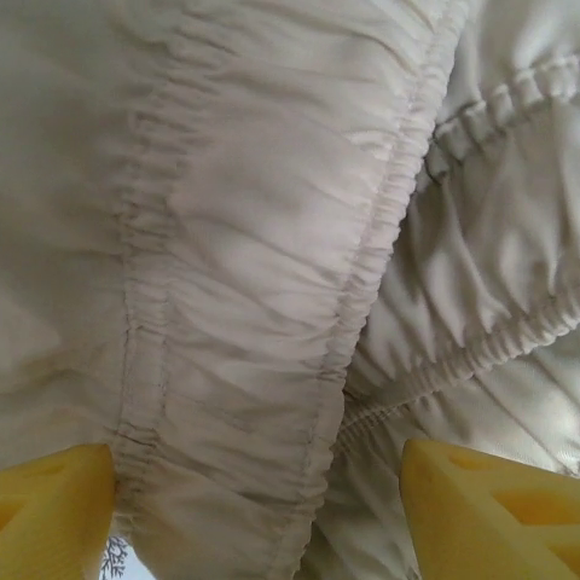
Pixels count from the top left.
Operator: In the left-right direction, how far is the garment near (132, 206) from the fingers? Measure in cm. Tell me briefly.
Robot: Maybe 2.4 cm left.
Operator: Tell me the distance from the viewpoint to the garment near (132, 206). Measure in cm. Tell me briefly.
Robot: The garment near (132, 206) sits about 9.1 cm away.
Operator: What's the vertical misalignment between the gripper heading and the garment near (132, 206), seen in the wrist cam? Measure in cm. Tell me briefly.
Robot: Moving 4.7 cm up aligns it.
